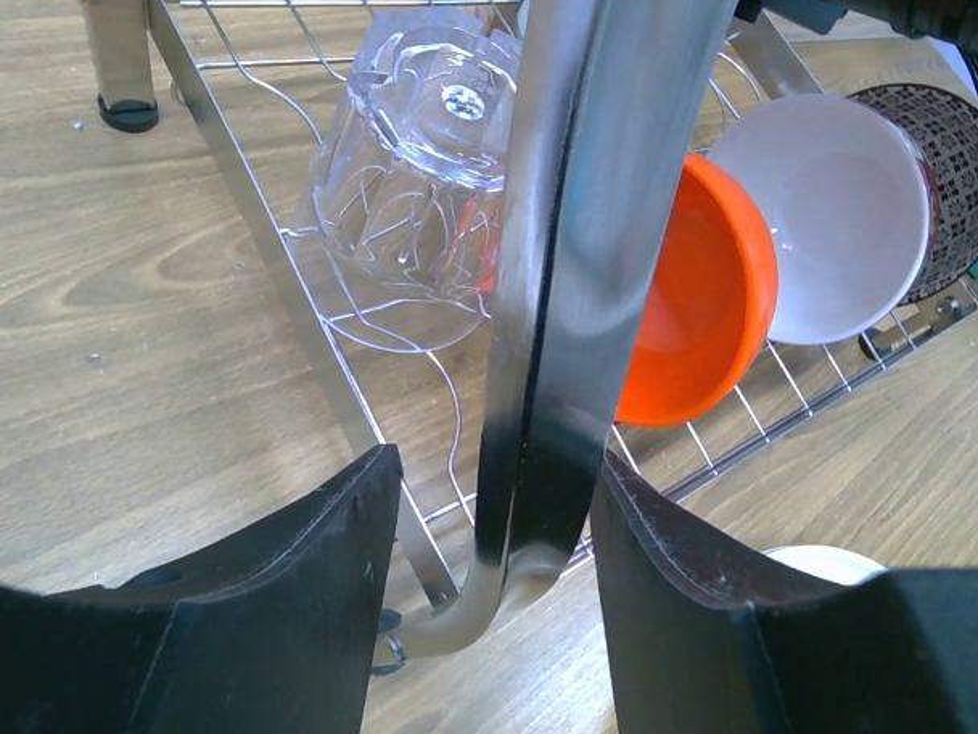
If you guide a person facing the camera toward the orange bowl seen at (710, 309) by clock directions, with 12 straight ahead, is it closer to 3 o'clock or 9 o'clock?
=> 9 o'clock.
Where should a text box go to avoid covering the orange bowl seen at (710, 309), left or right?
=> Left.
